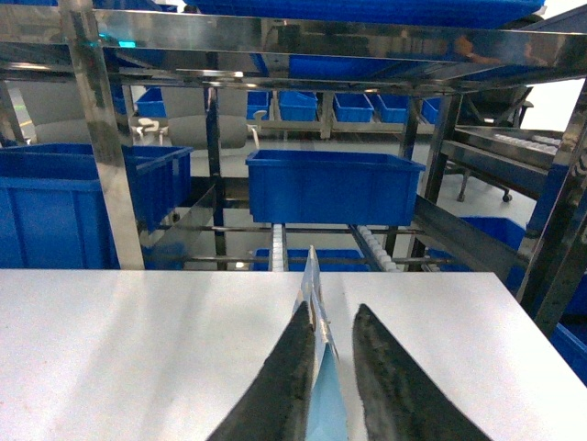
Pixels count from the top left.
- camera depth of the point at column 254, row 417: 2.4 inches
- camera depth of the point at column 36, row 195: 22.8 inches
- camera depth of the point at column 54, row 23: 15.8 inches
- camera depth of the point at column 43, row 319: 18.6 inches
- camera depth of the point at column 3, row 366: 16.1 inches
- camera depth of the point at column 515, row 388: 16.0 inches
